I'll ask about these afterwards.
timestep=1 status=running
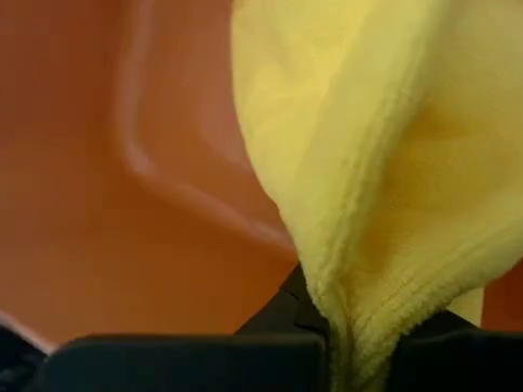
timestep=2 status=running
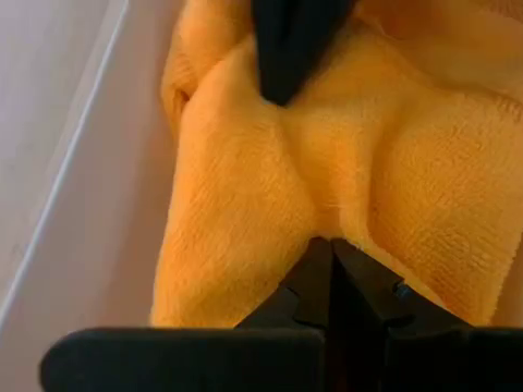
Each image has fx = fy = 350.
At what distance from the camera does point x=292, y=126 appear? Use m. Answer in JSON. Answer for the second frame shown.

{"estimate_m": 0.116}

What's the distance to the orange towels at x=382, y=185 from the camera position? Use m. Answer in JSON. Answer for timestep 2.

{"estimate_m": 0.106}

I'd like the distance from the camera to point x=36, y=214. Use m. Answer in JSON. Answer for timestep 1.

{"estimate_m": 0.200}

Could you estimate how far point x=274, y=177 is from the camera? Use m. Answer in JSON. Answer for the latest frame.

{"estimate_m": 0.109}

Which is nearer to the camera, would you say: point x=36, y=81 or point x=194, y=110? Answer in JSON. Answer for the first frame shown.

{"estimate": "point x=36, y=81"}

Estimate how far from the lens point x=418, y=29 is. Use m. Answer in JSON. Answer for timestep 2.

{"estimate_m": 0.119}

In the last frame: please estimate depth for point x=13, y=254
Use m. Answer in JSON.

{"estimate_m": 0.197}

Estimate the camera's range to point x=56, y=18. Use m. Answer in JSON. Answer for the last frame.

{"estimate_m": 0.242}

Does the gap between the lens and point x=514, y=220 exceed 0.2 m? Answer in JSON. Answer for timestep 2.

{"estimate": false}

